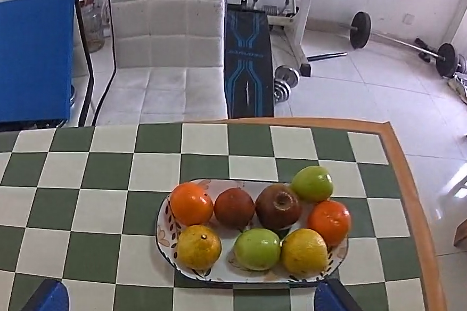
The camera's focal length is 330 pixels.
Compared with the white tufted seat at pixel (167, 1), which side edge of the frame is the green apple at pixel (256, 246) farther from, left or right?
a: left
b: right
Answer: a: left
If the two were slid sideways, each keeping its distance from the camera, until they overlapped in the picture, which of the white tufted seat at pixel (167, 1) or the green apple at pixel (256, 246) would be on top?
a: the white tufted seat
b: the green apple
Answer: b: the green apple
